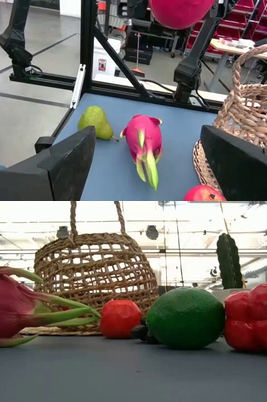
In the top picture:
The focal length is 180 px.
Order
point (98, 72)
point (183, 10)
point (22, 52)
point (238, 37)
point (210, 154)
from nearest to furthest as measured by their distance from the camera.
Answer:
1. point (210, 154)
2. point (183, 10)
3. point (22, 52)
4. point (98, 72)
5. point (238, 37)

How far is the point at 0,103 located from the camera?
183.2 cm

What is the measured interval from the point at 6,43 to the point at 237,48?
2.536 metres

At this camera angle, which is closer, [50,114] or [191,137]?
[191,137]

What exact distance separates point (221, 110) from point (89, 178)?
0.975ft

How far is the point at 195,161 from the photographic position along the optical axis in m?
0.441

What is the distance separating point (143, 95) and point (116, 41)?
189.4 centimetres

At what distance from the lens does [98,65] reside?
7.619 ft

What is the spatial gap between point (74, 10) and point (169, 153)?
565.3 centimetres

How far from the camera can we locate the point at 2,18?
4.638 meters

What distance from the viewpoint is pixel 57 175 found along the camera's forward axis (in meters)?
0.062

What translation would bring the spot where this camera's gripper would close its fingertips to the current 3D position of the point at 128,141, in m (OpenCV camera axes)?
(-0.020, 0.076, 0.302)

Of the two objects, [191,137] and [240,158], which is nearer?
[240,158]

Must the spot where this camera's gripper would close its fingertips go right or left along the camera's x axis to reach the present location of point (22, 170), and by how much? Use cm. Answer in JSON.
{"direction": "left", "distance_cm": 4.4}

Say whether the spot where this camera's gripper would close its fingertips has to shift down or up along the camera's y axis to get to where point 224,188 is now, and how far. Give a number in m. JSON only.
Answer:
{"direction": "down", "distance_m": 0.022}

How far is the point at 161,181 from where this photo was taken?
0.382 m

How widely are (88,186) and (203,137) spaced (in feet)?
1.020

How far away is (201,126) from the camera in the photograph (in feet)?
1.904

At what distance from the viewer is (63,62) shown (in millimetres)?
2892

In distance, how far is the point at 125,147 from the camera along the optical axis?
0.450m

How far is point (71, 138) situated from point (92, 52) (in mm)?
541

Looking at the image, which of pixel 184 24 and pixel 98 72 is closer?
pixel 184 24

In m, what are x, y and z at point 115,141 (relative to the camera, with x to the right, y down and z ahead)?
(-0.045, 0.105, 0.462)

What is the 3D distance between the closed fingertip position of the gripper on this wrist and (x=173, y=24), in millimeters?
168

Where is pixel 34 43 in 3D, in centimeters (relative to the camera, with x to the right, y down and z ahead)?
(-190.7, -109.0, 342.0)

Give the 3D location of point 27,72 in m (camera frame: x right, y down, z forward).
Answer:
(-0.385, -0.100, 0.642)

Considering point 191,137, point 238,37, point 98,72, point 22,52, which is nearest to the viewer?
point 191,137
